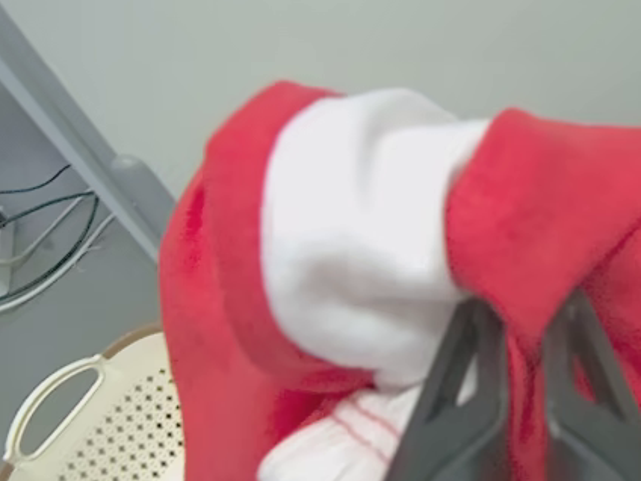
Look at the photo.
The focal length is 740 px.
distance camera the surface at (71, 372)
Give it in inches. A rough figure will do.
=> 31 in.
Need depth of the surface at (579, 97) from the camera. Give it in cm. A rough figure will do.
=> 64 cm.
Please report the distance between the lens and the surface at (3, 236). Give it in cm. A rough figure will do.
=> 135 cm.
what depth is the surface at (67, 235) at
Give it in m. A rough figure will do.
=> 1.31 m.
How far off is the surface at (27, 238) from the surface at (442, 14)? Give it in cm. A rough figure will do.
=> 93 cm.
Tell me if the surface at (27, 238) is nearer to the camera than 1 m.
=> Nope.
